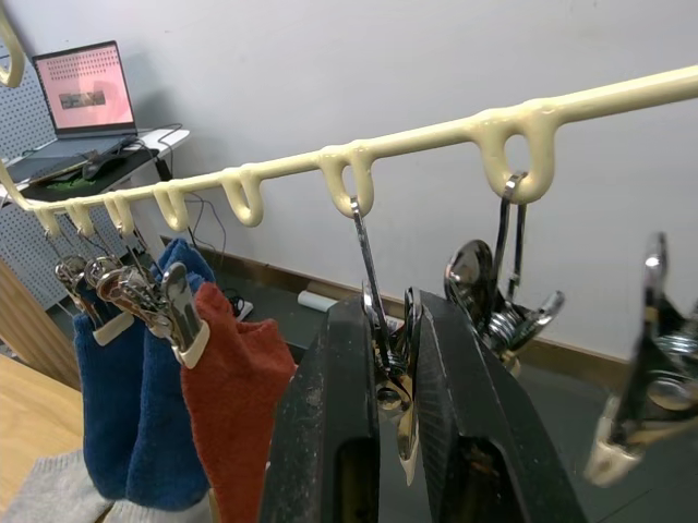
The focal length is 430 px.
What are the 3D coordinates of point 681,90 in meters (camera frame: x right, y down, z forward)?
(0.069, -0.035, 0.088)

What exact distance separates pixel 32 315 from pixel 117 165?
673 mm

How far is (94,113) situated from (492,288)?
4.413 feet

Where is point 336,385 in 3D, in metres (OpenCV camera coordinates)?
(-0.002, 0.020, 0.067)

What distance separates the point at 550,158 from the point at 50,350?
560 millimetres

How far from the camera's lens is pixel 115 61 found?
108.1 cm

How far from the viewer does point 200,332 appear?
0.177m

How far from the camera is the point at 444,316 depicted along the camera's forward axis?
84 millimetres

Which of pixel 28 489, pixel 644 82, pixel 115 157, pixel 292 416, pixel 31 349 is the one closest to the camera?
pixel 292 416

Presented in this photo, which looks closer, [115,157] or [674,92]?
[674,92]

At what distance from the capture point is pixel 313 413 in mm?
63

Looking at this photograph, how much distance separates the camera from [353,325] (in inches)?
3.24

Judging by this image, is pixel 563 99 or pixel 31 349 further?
pixel 31 349

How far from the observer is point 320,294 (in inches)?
54.89

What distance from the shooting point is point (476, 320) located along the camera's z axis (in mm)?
106

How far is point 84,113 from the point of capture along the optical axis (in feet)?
3.836

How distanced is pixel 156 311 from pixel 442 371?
13.1cm

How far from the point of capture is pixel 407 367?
9.2 cm

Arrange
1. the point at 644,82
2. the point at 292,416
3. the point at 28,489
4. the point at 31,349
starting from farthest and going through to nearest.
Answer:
the point at 31,349
the point at 28,489
the point at 644,82
the point at 292,416

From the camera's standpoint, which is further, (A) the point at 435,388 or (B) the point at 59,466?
(B) the point at 59,466

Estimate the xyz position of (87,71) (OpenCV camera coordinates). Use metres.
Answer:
(-0.691, -0.501, 1.116)

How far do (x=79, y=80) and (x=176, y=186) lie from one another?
1.238m

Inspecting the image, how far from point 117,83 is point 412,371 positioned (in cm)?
128.3
